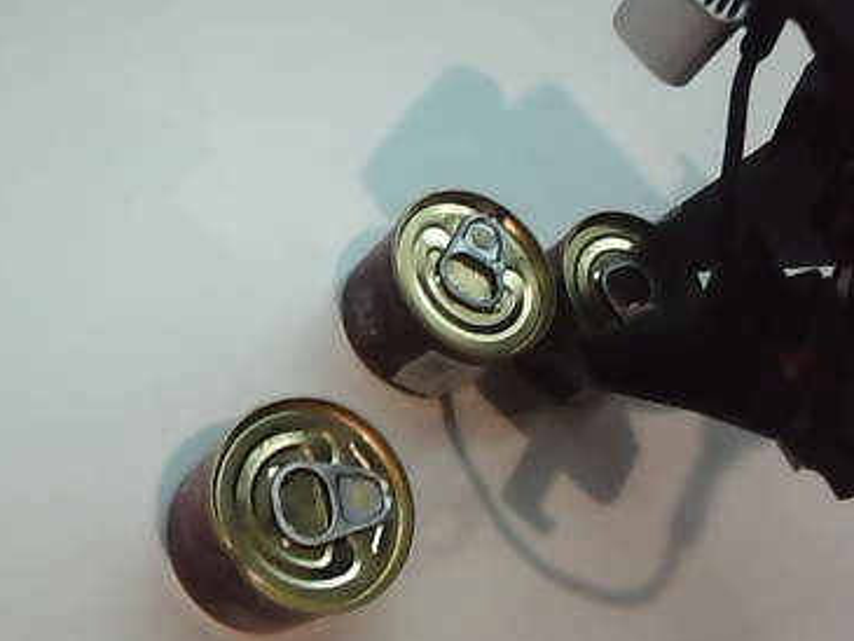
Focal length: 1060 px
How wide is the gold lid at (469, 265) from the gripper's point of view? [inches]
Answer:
around 2.1 in
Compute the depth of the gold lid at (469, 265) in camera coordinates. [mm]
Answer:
around 306 mm
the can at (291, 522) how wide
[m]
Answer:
around 0.062 m
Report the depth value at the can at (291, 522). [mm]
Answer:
around 252 mm
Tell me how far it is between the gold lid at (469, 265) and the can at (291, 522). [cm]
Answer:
around 9.9 cm
